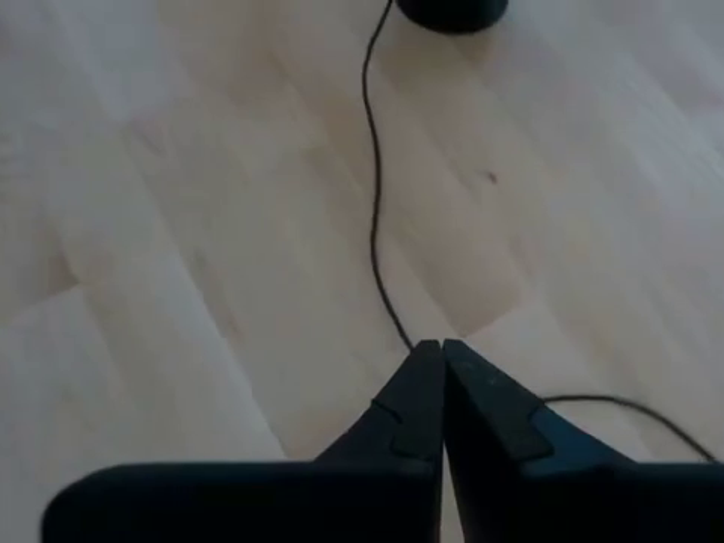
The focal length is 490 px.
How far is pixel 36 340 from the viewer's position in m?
0.21

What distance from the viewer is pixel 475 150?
23.8 centimetres

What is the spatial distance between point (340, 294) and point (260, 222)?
0.164 ft

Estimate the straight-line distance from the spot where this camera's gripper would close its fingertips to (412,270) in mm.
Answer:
113

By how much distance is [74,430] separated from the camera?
201 millimetres

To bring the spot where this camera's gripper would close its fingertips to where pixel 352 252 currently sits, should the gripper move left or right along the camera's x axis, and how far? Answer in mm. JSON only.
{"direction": "left", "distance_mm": 24}

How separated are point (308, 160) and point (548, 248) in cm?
12.1

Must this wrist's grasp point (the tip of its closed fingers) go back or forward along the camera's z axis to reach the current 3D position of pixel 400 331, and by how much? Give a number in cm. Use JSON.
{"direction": "forward", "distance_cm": 10.3}

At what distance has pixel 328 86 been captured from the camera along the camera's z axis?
0.817 feet

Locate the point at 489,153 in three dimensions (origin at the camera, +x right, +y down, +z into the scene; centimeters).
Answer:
(6.3, -5.8, 23.7)

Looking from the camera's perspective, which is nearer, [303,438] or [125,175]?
[303,438]

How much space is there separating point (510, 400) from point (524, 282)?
0.15 meters

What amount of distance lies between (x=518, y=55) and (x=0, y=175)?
25.8cm

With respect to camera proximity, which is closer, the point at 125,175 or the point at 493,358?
the point at 493,358

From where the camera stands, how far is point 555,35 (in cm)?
25.9

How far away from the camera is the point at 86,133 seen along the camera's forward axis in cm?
24.1

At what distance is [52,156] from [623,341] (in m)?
0.28

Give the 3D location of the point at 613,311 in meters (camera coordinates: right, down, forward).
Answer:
(0.114, 0.018, 0.212)

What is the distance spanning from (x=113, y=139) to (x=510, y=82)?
0.20 m

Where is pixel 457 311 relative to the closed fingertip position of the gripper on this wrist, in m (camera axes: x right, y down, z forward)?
(0.023, -0.001, 0.106)

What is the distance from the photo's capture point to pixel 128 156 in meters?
0.24

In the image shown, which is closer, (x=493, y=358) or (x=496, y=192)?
(x=493, y=358)

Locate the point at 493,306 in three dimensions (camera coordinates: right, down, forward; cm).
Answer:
(5.9, 1.6, 21.4)

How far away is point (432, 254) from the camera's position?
22.2 centimetres

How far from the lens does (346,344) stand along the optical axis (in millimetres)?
210
